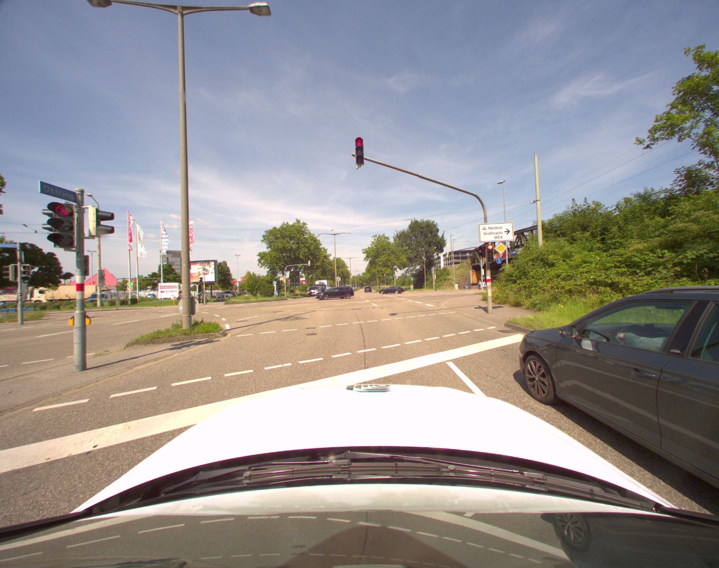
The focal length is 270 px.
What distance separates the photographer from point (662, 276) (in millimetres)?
8847

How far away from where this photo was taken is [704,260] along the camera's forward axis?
8.00 m

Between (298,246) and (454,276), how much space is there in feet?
102

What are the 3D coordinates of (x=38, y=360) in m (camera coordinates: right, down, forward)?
(-7.63, 1.80, 6.30)

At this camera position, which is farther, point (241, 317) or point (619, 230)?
point (619, 230)

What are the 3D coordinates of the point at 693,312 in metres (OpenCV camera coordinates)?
(2.37, 0.21, 1.94)

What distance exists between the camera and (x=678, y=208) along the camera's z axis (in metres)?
11.0

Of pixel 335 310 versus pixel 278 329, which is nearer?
pixel 278 329

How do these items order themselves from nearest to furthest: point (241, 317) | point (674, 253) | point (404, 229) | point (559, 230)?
point (674, 253) → point (241, 317) → point (559, 230) → point (404, 229)

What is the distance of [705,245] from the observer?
835 cm

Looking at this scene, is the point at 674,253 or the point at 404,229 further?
the point at 404,229

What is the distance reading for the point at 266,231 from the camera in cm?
4685

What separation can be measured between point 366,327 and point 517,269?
1222cm

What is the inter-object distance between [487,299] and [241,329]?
16.0 m

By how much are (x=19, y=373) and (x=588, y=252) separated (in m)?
21.3

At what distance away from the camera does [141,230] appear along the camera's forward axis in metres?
40.1

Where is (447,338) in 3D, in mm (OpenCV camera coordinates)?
(2217, 1495, 7241)

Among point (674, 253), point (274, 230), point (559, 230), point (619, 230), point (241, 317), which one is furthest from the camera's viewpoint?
point (274, 230)

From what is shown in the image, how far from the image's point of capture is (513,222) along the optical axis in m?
12.1

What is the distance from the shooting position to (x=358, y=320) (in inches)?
436

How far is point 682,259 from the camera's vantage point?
25.6 feet

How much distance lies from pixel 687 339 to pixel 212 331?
374 inches

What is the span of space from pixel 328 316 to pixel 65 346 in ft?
28.4
